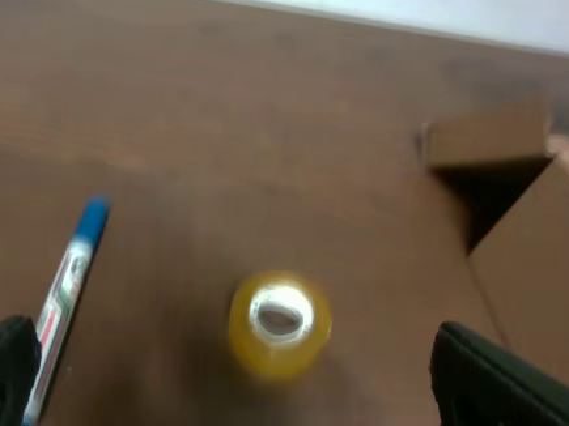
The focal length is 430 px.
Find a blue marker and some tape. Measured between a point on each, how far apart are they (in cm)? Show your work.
Blue marker: at (64, 293), depth ≈ 22.8 cm
Tape: at (279, 312), depth ≈ 25.5 cm
Gap in the image plane ≈ 12.0 cm
Depth gap = 25.5 - 22.8 = 2.7 cm
Straight-line distance = √(gap in the image plane² + depth gap²) = √(12.0² + 2.7²) = 12.3 cm
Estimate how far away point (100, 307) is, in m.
0.242
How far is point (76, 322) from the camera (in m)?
0.234
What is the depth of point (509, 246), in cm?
26.3
